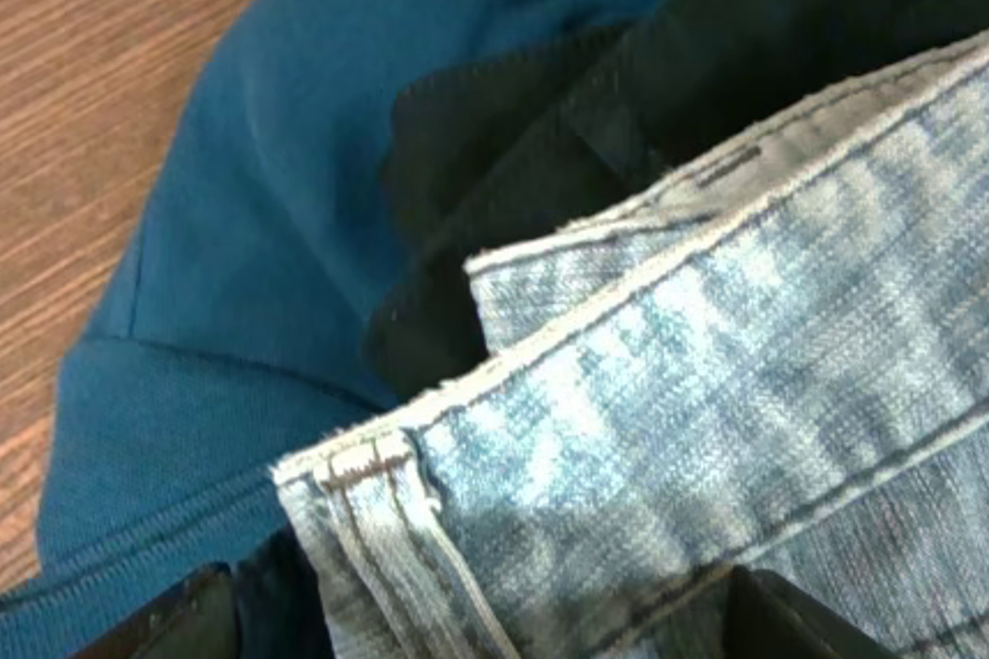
**If I'm looking through this camera, how far away is the pale denim at pixel 888,397?
a: 9 cm b: 20 cm**
a: 9 cm

**Before grasping the pale denim at pixel 888,397, should you move the gripper right?
a: No b: Yes**
b: Yes

**In image space from the wrist cam, does the gripper go up or down toward the pale denim at pixel 888,397?
a: down b: up**
b: up

